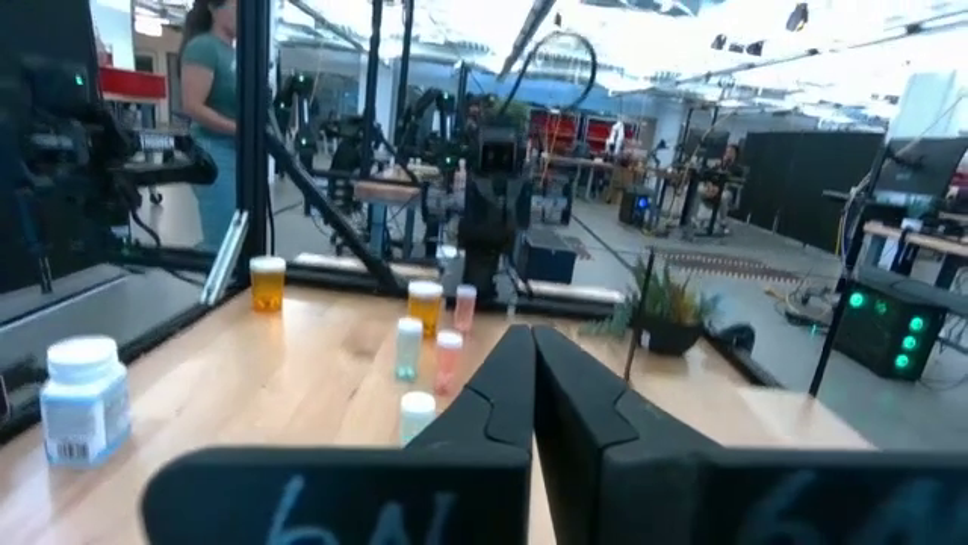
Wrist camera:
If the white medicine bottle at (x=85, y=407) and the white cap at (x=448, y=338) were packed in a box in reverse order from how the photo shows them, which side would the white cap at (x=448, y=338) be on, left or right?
left
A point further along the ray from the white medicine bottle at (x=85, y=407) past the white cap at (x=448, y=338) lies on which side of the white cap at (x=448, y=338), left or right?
right
